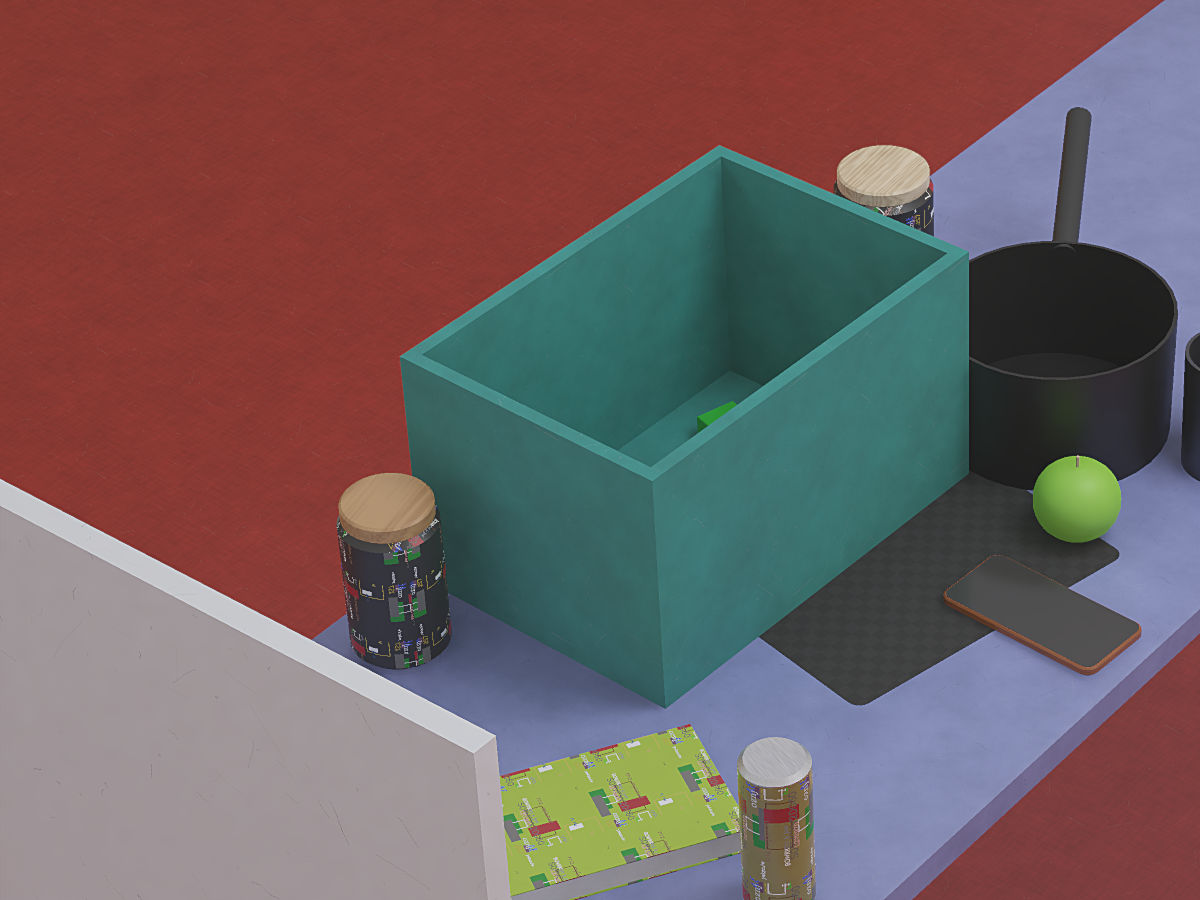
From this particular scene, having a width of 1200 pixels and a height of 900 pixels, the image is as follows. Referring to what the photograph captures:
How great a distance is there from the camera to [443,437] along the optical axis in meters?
3.113

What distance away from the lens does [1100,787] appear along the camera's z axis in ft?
14.078

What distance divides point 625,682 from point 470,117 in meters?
2.434

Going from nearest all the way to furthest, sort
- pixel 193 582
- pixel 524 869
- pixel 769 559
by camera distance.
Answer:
pixel 193 582
pixel 524 869
pixel 769 559

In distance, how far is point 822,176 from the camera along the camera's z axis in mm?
5282

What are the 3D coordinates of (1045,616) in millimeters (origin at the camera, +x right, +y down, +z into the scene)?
(348, 130, 3138)

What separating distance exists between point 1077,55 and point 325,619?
1.511m

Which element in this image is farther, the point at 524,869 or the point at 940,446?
the point at 940,446

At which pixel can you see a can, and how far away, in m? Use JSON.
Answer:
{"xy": [776, 820], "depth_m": 2.830}

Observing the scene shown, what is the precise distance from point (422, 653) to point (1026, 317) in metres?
0.632

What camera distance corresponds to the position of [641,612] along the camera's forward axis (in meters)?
3.045

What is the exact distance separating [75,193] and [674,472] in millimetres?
2518

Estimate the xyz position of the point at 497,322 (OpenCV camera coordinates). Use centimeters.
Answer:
(-8.1, -10.0, 315.9)

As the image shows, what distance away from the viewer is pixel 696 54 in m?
5.548

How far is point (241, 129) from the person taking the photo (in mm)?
5455

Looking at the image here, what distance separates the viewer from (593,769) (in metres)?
3.001

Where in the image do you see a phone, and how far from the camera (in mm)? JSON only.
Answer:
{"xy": [1042, 614], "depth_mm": 3140}

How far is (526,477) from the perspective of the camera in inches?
120.57

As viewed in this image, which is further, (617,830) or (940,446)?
(940,446)
